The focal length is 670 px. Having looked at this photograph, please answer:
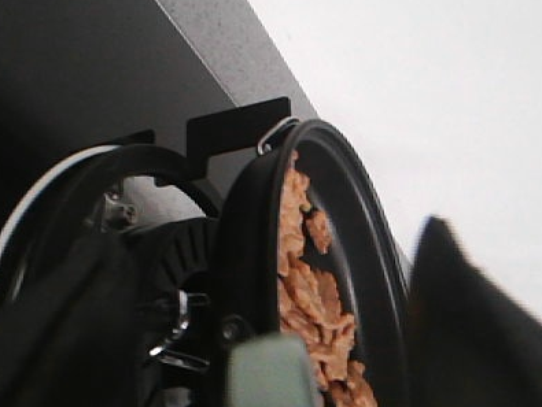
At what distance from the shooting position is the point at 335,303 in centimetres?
28.3

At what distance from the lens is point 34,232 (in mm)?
211

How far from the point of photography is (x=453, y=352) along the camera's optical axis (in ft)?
0.325

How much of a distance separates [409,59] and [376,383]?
26.0 centimetres

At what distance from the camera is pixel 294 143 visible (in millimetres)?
228

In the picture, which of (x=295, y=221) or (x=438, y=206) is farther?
(x=438, y=206)

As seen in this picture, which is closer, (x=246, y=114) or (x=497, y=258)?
(x=246, y=114)

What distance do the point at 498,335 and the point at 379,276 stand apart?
0.227 m

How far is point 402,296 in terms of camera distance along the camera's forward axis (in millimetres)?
322

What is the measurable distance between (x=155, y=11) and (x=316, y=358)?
0.622 feet

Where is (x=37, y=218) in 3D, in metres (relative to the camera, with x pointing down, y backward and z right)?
(0.004, -0.216, -0.073)

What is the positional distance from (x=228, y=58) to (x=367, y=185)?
15.0cm

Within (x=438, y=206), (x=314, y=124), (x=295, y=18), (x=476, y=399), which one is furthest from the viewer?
(x=438, y=206)

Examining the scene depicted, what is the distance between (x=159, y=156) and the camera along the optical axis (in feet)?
0.929

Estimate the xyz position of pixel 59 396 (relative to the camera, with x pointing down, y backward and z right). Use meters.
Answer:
(0.024, -0.090, -0.027)

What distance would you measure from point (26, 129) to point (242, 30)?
0.225m

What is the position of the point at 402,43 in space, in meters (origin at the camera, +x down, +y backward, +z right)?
(-0.114, -0.469, 0.094)

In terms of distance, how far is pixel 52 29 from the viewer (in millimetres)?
259

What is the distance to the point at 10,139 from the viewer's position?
229mm

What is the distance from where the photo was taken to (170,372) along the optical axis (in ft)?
0.762

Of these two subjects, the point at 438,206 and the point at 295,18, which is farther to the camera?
the point at 438,206

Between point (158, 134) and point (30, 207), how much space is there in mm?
110

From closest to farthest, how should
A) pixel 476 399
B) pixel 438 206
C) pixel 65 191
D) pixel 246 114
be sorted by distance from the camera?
1. pixel 476 399
2. pixel 65 191
3. pixel 246 114
4. pixel 438 206
